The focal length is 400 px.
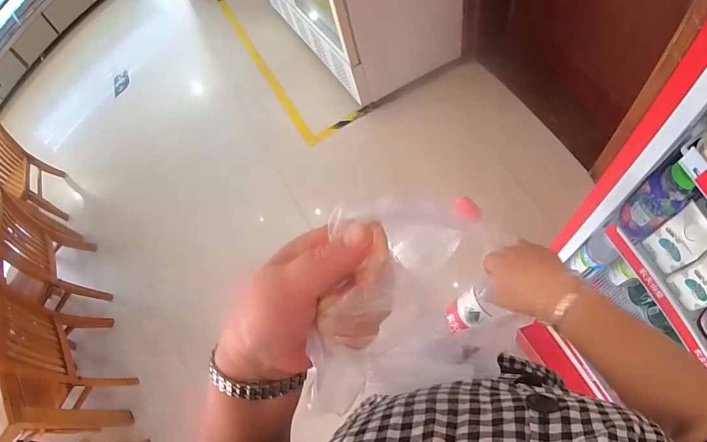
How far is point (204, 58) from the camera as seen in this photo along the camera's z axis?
2394 millimetres

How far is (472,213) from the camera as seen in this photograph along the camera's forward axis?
40.7 cm

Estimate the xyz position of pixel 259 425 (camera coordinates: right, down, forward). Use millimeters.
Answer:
(-73, 139, 247)

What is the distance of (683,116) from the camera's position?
295 mm

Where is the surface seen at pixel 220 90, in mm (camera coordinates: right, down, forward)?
(-817, -774, 2177)

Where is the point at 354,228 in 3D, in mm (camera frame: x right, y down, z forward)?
(0, 4, 206)

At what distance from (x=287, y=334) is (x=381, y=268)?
6.6 cm

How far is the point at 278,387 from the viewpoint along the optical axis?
0.242 meters

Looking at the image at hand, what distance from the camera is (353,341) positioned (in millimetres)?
234

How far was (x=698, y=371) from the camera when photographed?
22.6 cm

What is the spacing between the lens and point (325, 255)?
0.203 m

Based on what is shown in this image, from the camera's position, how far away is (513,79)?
160.8 centimetres

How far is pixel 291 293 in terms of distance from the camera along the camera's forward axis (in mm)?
202
